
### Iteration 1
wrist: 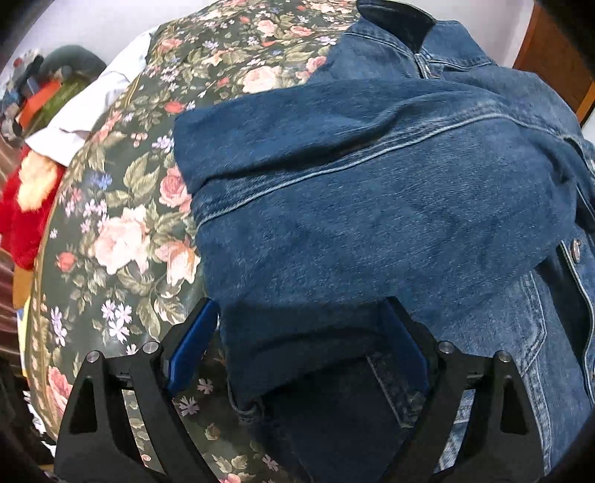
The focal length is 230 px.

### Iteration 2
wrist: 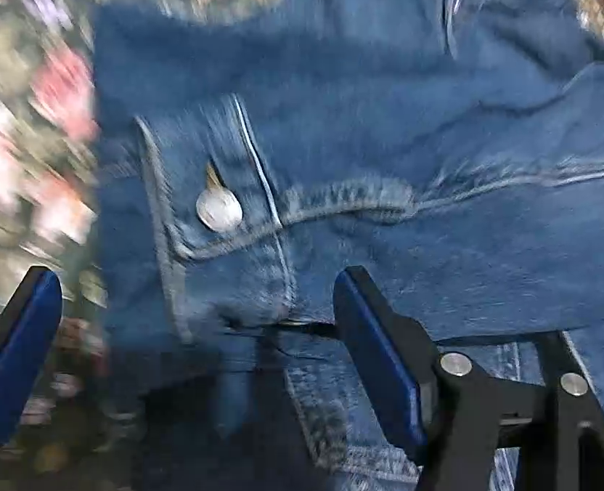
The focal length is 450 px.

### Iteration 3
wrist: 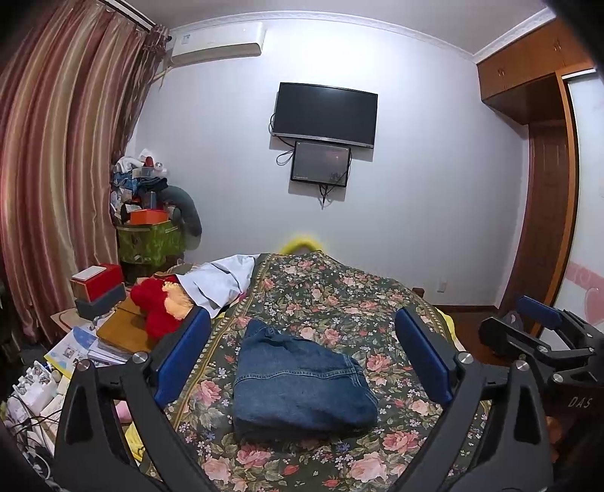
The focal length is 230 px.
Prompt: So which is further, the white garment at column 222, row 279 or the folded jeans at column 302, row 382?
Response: white garment

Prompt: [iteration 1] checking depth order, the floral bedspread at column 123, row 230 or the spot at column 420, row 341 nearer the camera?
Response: spot at column 420, row 341

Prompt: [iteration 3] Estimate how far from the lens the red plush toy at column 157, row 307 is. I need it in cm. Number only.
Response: 57.8

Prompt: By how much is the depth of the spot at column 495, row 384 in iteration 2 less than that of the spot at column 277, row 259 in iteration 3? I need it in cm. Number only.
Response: 98.7

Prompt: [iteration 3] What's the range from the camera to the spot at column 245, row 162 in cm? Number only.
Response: 166.1

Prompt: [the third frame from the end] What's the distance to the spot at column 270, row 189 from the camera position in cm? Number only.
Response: 12.1

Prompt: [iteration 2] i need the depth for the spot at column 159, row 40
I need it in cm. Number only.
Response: 17.8

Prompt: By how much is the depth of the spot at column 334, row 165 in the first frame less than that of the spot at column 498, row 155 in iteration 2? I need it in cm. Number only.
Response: 8.6

